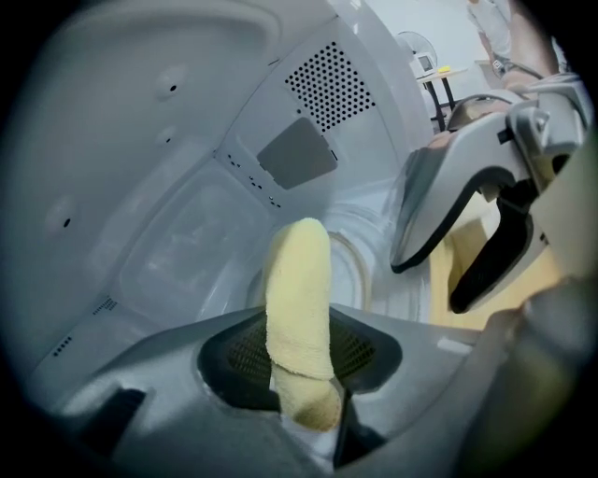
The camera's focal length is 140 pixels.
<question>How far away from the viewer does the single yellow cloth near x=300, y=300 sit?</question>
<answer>8 cm.</answer>
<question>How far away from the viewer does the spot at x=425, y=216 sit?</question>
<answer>6 cm.</answer>
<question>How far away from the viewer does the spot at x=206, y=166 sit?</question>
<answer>21 cm.</answer>
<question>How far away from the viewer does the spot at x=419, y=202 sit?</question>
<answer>6 cm.</answer>
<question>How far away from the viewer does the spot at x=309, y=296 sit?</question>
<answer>8 cm.</answer>
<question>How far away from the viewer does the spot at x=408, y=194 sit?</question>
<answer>7 cm.</answer>
